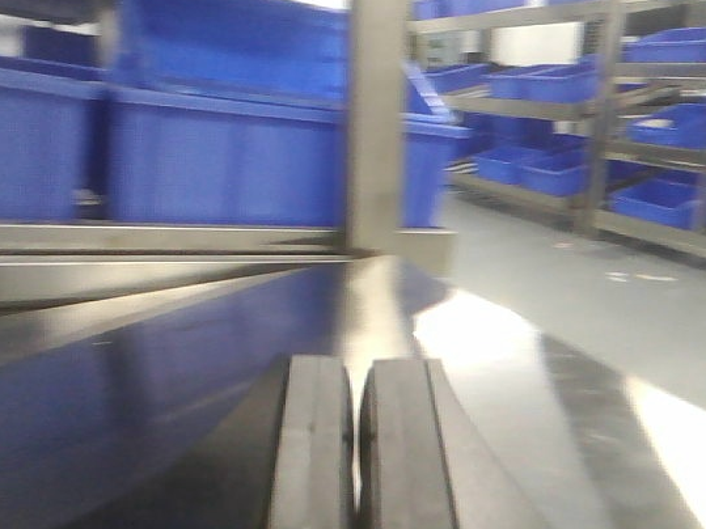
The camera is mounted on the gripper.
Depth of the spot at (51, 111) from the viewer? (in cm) It's 64.1 cm away.
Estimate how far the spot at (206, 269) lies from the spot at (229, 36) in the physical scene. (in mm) Estimated: 481 mm.
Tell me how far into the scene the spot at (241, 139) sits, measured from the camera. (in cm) I'd say 73.1 cm.
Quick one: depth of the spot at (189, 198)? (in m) About 0.721 m from the camera.
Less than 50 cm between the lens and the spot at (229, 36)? no
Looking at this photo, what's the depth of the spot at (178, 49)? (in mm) 964 mm or so.
